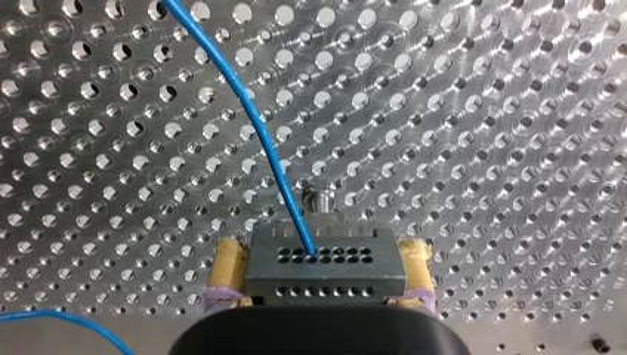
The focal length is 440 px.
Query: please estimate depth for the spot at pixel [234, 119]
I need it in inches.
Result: 9.4 in
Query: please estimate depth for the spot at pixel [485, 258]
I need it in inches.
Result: 11.3 in
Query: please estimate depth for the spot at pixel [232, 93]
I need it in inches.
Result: 9.2 in
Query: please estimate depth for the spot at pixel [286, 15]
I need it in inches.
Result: 8.5 in
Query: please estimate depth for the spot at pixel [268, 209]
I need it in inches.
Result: 10.5 in
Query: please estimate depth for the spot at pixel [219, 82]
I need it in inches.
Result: 9.0 in
